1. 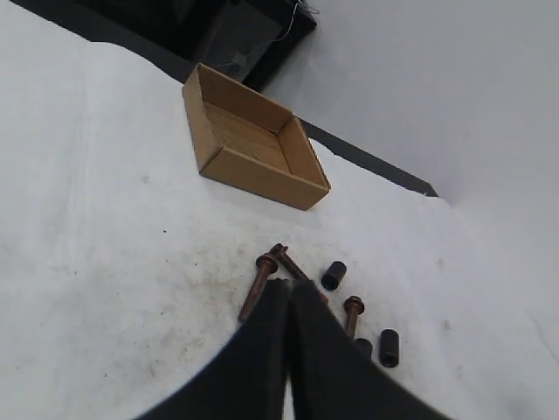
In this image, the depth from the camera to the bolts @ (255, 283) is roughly 36.3 centimetres.
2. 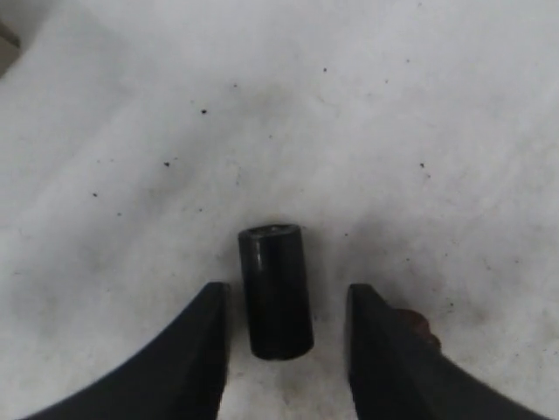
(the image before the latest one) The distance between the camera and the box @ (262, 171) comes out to 44.2 centimetres.
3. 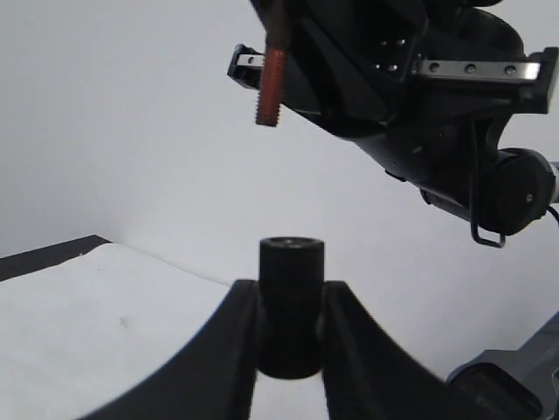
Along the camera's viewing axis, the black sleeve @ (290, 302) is 10.6 centimetres out.
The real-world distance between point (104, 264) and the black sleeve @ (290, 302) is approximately 73.3 centimetres.
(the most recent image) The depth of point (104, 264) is 76.2 centimetres.
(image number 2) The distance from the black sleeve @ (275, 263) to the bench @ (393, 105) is 6.3 centimetres.
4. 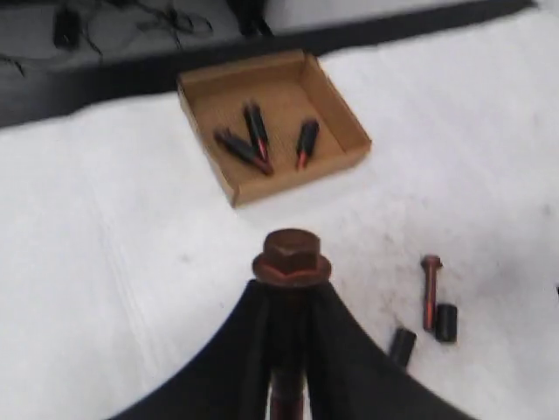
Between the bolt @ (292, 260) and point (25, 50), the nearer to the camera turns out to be the bolt @ (292, 260).
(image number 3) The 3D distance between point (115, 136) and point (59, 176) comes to 15.9 centimetres.
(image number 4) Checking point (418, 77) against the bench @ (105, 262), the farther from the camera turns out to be point (418, 77).
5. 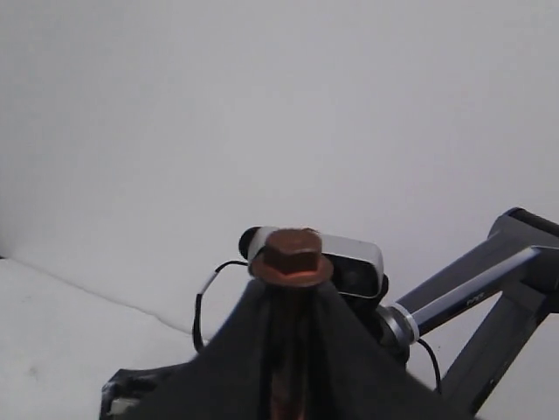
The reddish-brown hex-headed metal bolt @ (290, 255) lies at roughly 10.7 centimetres from the camera.
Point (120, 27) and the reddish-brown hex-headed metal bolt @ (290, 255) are 60.4 centimetres apart.
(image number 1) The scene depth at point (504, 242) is 77.7 centimetres.
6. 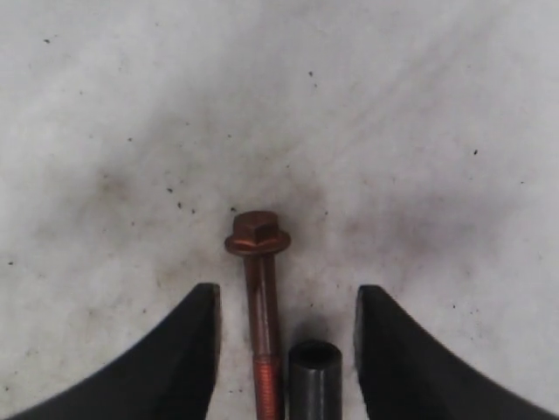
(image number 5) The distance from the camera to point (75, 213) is 69.2 centimetres.
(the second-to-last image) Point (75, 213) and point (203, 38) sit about 34.1 centimetres from each other.
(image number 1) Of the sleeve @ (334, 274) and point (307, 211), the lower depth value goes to the sleeve @ (334, 274).
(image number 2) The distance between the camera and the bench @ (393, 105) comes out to 13.7 centimetres.
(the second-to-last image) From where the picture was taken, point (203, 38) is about 60.4 centimetres away.
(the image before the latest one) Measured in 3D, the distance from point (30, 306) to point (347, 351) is 70.1 centimetres.
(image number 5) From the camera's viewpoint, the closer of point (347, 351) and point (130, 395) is point (347, 351).
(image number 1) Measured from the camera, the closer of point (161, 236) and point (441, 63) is point (161, 236).
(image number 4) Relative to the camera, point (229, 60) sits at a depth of 54.9 centimetres.
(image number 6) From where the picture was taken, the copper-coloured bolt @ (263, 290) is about 14.0 centimetres away.
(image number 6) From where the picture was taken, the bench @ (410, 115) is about 14.6 centimetres away.
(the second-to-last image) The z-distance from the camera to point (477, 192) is 62.5 centimetres.
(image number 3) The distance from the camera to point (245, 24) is 65.5 centimetres.
